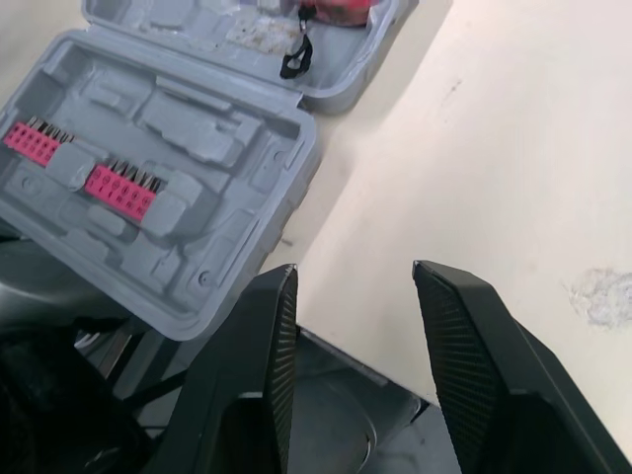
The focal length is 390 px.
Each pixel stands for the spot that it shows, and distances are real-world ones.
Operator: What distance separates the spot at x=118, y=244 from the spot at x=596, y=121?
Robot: Measured point to point, the spot at x=118, y=244 and the spot at x=596, y=121 are 23.8 cm apart.
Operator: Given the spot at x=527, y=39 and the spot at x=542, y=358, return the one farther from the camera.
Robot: Of the spot at x=527, y=39 and the spot at x=542, y=358, the more remote from the camera is the spot at x=527, y=39.
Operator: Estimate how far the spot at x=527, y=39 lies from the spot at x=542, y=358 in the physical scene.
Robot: The spot at x=527, y=39 lies at a distance from the spot at x=542, y=358 of about 19.4 cm.
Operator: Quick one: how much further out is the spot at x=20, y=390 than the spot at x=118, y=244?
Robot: The front-to-back separation from the spot at x=118, y=244 back to the spot at x=20, y=390 is 4.5 cm.
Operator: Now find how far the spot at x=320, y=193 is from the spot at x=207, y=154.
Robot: The spot at x=207, y=154 and the spot at x=320, y=193 are 6.2 cm apart.
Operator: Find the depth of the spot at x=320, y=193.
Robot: The spot at x=320, y=193 appears at a camera distance of 19.3 cm.
